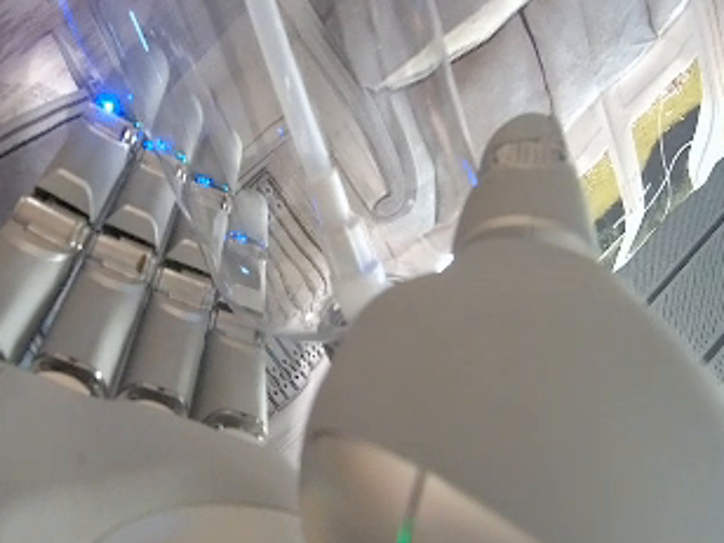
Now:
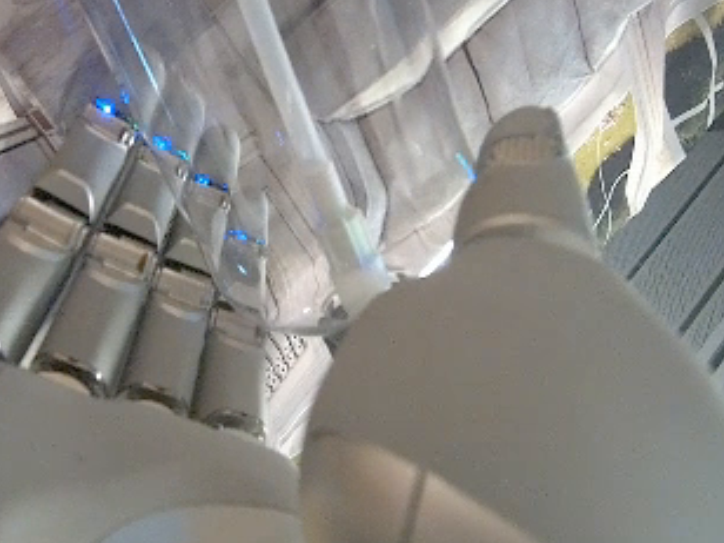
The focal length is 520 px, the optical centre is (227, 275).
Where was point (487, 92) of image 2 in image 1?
[544, 59]
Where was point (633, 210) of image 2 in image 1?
[695, 184]
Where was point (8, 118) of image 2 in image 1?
[70, 89]
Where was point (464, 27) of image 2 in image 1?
out of view
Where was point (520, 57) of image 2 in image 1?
[579, 23]
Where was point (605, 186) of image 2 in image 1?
[665, 159]
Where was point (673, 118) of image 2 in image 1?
out of view
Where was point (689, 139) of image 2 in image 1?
out of view
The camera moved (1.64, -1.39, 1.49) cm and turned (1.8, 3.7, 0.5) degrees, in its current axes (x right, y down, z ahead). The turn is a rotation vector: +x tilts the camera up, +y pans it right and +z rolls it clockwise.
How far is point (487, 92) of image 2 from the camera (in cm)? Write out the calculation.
In image 1: (544, 59)
Lens distortion: small, but non-square pixels can throw off triangulation
Depth ~ 56.6 cm
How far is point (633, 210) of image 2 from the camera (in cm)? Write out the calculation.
In image 1: (695, 184)
Lens distortion: small
With the camera's turn undone = (695, 184) rotated by (-1.8, -3.7, -0.5) degrees = (635, 201)
Shift in y = 201 - 210 = -9 px, too small to triangulate
Depth ~ 82.5 cm
